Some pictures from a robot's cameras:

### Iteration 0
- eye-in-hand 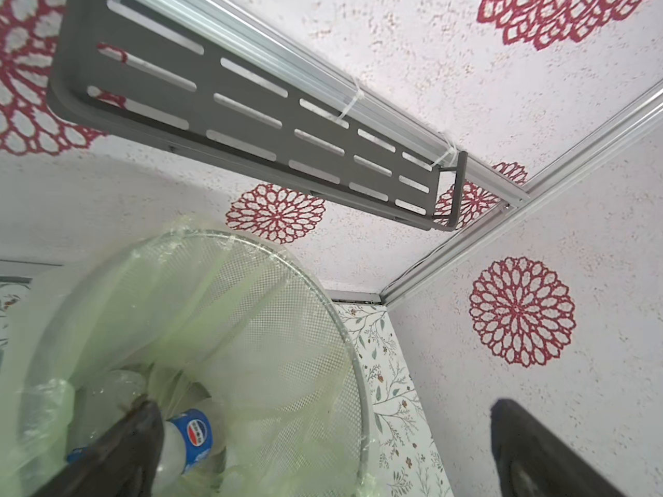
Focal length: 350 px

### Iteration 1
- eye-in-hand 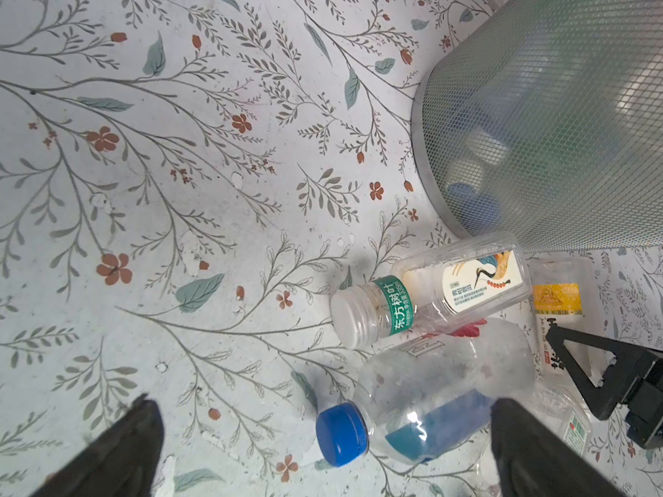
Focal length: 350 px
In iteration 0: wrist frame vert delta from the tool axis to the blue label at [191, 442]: down 29 centimetres
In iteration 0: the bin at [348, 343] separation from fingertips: 27 centimetres
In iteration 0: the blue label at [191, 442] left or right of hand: left
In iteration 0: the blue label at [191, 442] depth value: 38 centimetres
